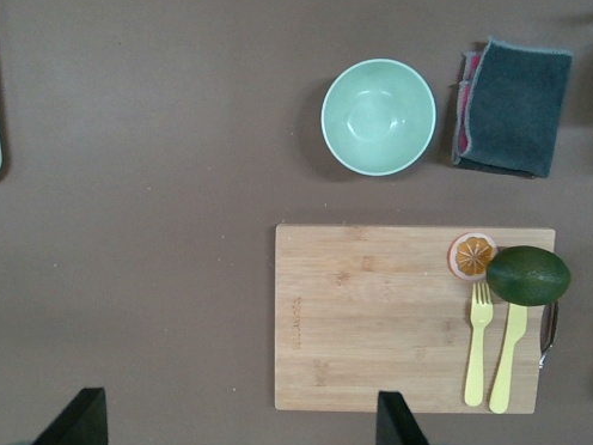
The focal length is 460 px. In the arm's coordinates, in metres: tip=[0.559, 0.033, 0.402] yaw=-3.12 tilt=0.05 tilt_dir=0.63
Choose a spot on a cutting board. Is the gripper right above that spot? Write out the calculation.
Cutting board: pixel (370, 316)
Spot straight below the gripper: (279, 235)
Error right in the picture: about 0.110 m
Error up in the picture: about -0.100 m
Picture right, in the arm's axes = (cos(yaw), sin(yaw)) = (cos(-3.12), sin(-3.12)) = (-1.000, -0.022)
Picture up, in the arm's axes = (-sin(yaw), cos(yaw)) = (0.022, -1.000)
Move = error right * picture right + error up * picture up = 0.110 * (-1.000, -0.022) + (-0.100) * (0.022, -1.000) = (-0.112, 0.098) m
Target = tip + move = (0.559, 0.033) + (-0.112, 0.098) = (0.447, 0.131) m
Distance to move = sqrt((-0.112)^2 + 0.098^2) = 0.149 m
Lined up (within 0.02 m)? 0.149 >= 0.02, so no
